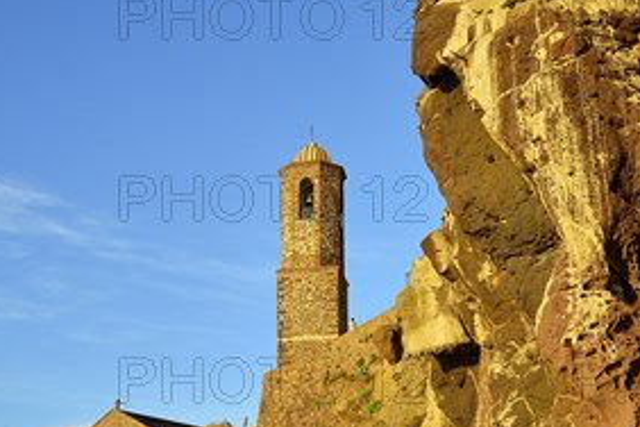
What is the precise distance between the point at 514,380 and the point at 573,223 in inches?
132

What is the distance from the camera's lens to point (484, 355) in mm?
19668

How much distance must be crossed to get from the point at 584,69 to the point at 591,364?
14.4 feet

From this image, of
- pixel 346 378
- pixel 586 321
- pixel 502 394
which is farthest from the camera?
pixel 346 378

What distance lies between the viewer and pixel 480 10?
17.8 meters

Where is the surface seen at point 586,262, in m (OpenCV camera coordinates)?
(3.87, 0.71, 15.10)

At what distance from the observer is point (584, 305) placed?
49.0ft

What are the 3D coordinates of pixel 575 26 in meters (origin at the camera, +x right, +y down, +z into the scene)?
(3.85, -2.82, 15.86)

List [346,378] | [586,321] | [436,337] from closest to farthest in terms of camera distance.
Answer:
[586,321], [436,337], [346,378]

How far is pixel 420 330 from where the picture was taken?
69.7ft

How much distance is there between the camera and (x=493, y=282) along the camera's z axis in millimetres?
17924

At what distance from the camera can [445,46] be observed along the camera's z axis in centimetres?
1806

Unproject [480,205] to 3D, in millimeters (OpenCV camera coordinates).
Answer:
(2645, -127, 17272)

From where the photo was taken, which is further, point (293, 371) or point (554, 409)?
point (293, 371)

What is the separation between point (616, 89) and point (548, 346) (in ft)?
12.9

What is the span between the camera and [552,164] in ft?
51.1

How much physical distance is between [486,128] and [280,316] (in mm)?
30875

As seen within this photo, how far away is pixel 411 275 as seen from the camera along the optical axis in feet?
80.0

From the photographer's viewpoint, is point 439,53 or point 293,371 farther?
point 293,371

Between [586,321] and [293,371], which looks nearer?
[586,321]

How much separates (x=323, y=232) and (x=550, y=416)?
33918mm

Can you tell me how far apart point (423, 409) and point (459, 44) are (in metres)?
10.1

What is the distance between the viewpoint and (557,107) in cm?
1562
